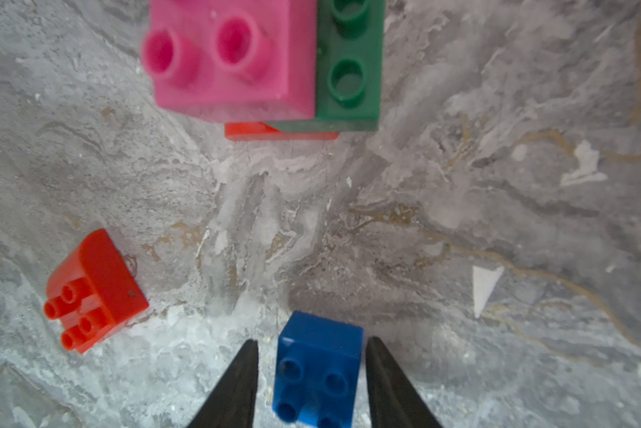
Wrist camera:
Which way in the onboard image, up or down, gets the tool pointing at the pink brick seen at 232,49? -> up
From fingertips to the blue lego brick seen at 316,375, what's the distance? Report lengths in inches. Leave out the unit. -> 0.3
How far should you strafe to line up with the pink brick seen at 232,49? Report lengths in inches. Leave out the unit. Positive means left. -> 0.7
